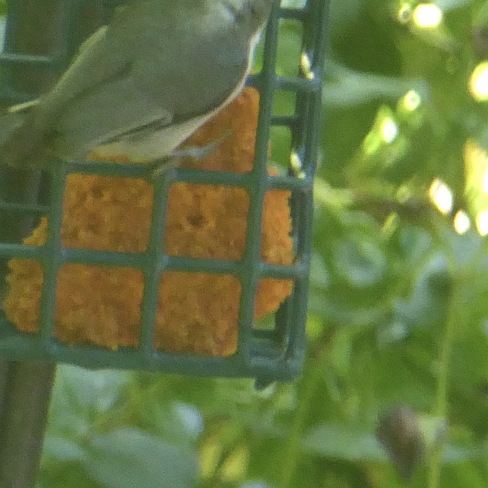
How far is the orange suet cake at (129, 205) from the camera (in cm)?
326.7
